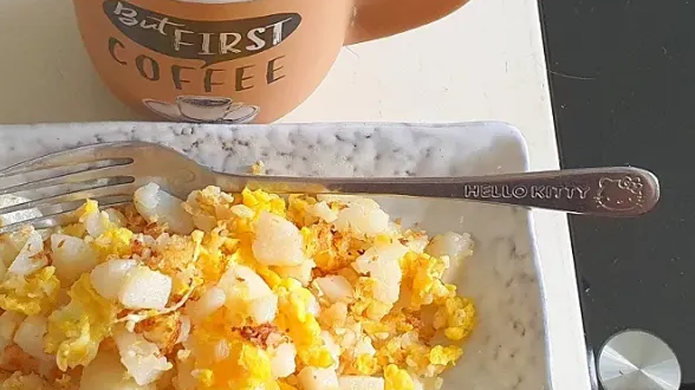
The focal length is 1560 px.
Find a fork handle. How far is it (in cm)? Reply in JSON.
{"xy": [492, 188], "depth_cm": 40.7}
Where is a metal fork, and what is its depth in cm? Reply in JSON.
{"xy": [188, 175], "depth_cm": 42.5}
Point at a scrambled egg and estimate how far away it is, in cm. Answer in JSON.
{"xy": [177, 349], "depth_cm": 39.4}
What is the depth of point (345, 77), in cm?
47.9
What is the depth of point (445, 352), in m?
0.41
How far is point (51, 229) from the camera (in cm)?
42.7
